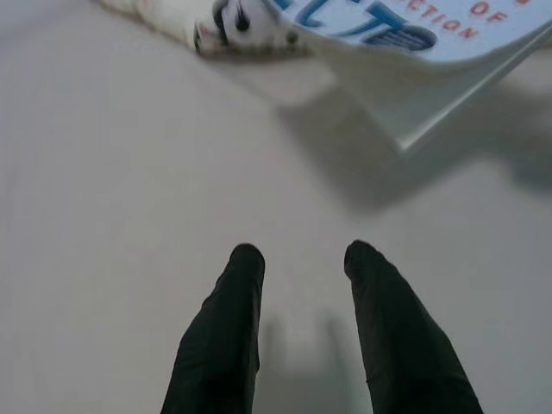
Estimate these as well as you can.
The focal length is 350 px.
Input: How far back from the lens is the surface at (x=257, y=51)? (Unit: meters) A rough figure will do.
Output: 0.39 m.
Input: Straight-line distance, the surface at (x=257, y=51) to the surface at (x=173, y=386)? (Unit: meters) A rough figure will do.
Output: 0.39 m.
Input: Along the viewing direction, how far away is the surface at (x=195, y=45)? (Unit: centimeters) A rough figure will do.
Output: 41 cm.
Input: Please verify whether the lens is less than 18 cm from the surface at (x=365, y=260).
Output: Yes.
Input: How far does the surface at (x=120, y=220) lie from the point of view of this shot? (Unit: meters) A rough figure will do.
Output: 0.30 m.
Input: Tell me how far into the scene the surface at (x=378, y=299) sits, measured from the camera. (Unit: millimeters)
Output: 80 mm.
